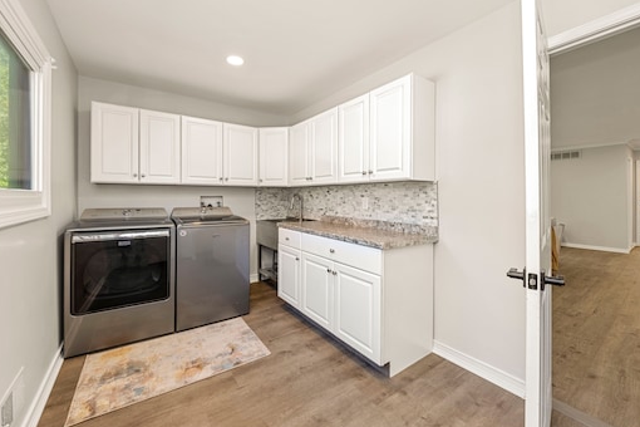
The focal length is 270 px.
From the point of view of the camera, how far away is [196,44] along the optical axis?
2.05 m

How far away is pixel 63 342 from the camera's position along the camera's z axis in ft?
6.41

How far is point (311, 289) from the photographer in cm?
247

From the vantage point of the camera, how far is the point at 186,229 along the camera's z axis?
2417 millimetres

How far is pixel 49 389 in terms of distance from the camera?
161 centimetres

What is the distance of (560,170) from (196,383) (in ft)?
28.1

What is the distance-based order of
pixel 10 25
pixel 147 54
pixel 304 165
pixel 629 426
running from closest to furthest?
pixel 10 25 < pixel 629 426 < pixel 147 54 < pixel 304 165

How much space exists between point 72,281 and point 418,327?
2.63m

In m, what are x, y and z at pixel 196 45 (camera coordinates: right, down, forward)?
(-1.01, -1.36, 2.06)

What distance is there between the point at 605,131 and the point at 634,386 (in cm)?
485

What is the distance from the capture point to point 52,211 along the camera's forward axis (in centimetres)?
171

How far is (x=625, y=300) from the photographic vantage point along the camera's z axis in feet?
11.0

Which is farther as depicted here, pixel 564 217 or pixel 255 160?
pixel 564 217

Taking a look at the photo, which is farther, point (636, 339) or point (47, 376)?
point (636, 339)

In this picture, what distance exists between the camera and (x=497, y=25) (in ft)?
5.90

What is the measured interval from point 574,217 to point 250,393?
26.3ft

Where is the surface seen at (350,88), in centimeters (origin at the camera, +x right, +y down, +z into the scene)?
(31, -136, 291)

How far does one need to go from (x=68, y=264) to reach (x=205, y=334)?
1196 mm

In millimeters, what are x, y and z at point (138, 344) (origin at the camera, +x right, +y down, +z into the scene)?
(-1525, 1084, 2190)

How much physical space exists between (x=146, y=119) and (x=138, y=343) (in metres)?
2.09

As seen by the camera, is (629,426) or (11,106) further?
(629,426)

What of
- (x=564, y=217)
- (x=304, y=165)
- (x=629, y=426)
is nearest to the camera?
(x=629, y=426)

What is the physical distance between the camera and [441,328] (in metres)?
2.20
